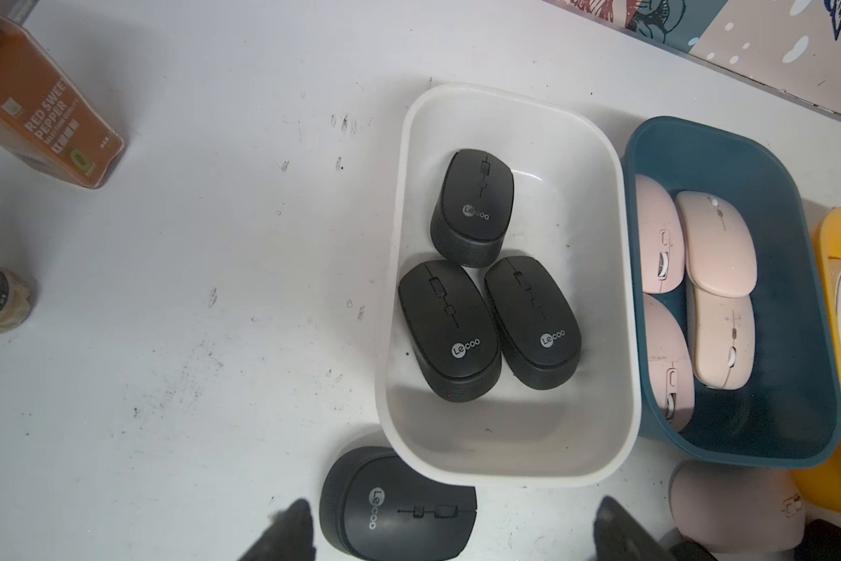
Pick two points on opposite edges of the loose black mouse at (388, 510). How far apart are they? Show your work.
Physical span ≈ 9.5 cm
Edges: (326, 481), (465, 546)
Span in pixels = √((465 − 326)² + (546 − 481)²) = 153 px
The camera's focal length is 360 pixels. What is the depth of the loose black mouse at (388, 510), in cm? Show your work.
Depth = focal length × physical span ÷ span in pixels = 360 × 9.5 ÷ 153 = 22.4 cm
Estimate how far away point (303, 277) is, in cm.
26.2
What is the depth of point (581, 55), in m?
0.381
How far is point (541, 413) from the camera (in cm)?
27.0
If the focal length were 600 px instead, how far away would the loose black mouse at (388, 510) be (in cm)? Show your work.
Depth = focal length × physical span ÷ span in pixels = 600 × 9.5 ÷ 153 = 37.3 cm
